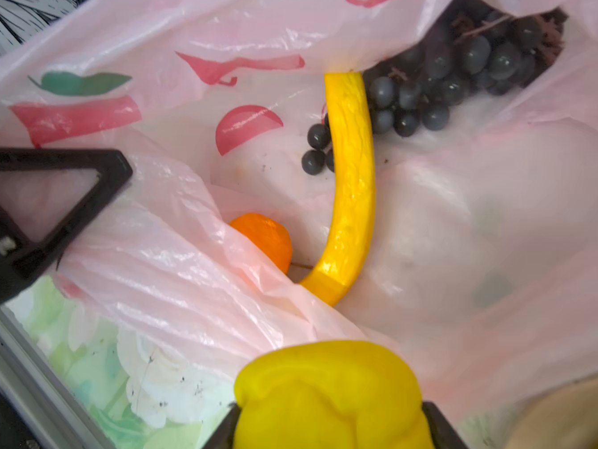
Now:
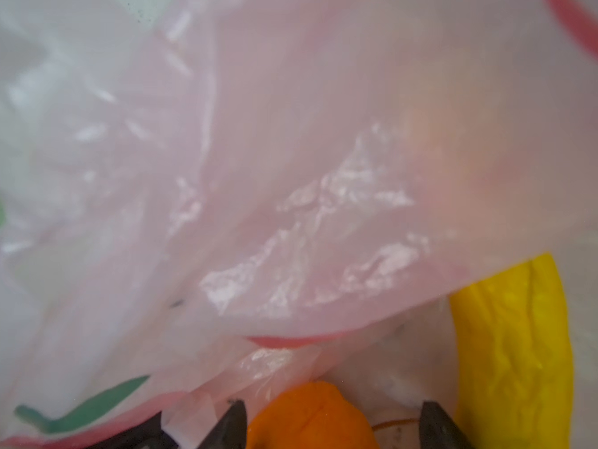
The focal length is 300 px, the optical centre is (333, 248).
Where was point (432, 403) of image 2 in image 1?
on the gripper
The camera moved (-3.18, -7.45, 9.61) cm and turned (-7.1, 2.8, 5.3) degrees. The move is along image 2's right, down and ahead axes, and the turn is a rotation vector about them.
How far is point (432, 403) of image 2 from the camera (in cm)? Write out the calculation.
Same point in image 1: it moves with the camera, so can't triangulate
Depth by eye ≈ 8.7 cm
